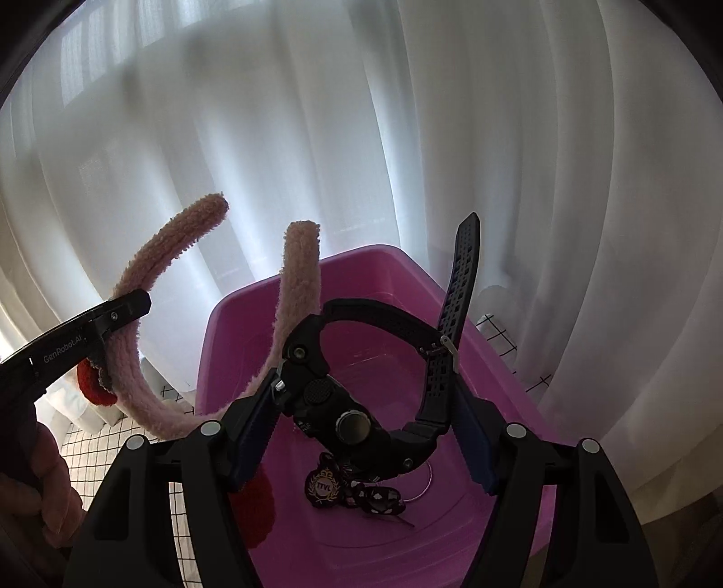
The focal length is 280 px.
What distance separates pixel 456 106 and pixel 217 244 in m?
0.335

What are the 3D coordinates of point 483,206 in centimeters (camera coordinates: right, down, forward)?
(15.1, -12.6, 31.2)

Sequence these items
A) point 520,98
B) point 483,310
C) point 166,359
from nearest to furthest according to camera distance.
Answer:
point 520,98
point 166,359
point 483,310

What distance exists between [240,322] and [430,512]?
1.050ft

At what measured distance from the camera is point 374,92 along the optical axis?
24.5 cm

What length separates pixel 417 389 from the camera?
0.375m

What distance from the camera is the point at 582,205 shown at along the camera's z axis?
0.196 metres

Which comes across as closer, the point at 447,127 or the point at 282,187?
the point at 447,127

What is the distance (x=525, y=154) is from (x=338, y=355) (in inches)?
15.35

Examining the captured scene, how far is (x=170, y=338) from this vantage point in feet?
1.031

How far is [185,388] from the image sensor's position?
0.372 metres

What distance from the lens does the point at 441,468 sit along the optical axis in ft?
0.943

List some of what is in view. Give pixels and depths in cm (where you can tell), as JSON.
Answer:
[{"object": "black wristwatch", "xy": [356, 407]}, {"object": "bow", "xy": [353, 490], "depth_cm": 27.1}, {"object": "bin", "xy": [398, 281], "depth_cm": 35.0}]

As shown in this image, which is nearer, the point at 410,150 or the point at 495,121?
the point at 495,121

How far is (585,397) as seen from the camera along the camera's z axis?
0.228 meters

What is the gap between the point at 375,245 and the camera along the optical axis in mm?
350

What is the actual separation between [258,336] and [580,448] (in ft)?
1.174

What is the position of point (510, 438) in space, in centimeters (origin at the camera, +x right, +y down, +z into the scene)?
(4.3, 3.8, 6.7)
